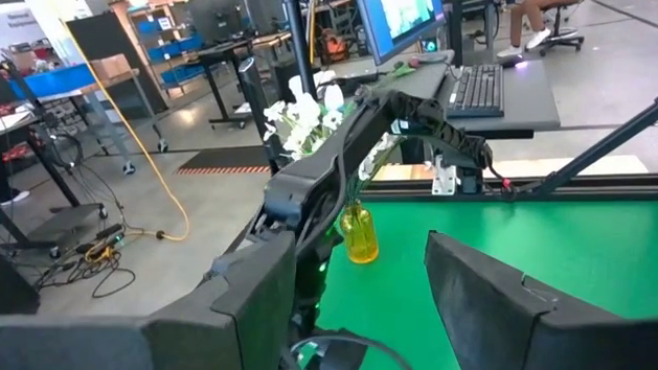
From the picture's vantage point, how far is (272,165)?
2.838m

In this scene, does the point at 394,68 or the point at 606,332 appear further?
the point at 394,68

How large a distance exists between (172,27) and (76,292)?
4.329 metres

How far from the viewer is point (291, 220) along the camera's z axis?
0.335 metres

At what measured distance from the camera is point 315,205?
33.2cm

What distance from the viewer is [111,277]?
2.264 m

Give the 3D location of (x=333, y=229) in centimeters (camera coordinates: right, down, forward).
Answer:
(0.4, 4.8, 36.4)

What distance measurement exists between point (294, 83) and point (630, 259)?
9.933 feet

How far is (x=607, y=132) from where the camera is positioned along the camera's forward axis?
2421 millimetres

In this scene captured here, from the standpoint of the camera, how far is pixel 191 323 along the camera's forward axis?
0.148 ft

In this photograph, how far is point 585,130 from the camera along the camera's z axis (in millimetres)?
2523

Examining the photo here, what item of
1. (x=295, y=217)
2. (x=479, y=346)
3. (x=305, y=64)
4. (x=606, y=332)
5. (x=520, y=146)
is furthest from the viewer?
(x=520, y=146)

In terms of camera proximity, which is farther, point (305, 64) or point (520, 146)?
point (520, 146)

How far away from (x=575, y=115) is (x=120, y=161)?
481.9 centimetres

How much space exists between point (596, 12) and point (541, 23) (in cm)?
172.4

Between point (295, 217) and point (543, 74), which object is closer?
point (295, 217)

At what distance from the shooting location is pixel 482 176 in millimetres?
744

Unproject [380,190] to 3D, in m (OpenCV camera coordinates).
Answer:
(0.131, 0.015, 0.865)

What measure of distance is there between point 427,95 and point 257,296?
103.3 centimetres

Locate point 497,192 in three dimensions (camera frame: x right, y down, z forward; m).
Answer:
(0.372, 0.017, 0.743)

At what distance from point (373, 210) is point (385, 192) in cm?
6.5

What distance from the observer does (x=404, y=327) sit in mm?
530

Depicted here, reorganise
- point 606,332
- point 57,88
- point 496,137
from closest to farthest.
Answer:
point 606,332
point 496,137
point 57,88
